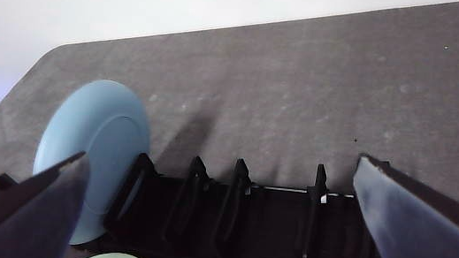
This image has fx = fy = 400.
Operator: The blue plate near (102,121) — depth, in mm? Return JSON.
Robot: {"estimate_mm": 447}
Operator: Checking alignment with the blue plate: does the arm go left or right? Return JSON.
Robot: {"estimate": "left"}
